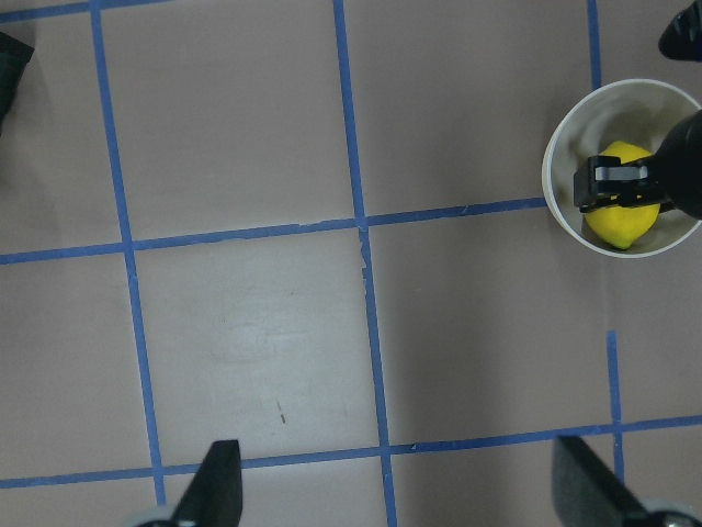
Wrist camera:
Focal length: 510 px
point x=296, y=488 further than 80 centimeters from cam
No.
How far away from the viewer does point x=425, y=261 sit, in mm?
Around 516 millimeters.
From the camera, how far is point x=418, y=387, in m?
Around 0.526 meters.
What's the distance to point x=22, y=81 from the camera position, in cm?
Around 50.9 centimeters.
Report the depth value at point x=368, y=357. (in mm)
Around 525 millimeters.
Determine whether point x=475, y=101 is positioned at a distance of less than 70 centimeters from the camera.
Yes.
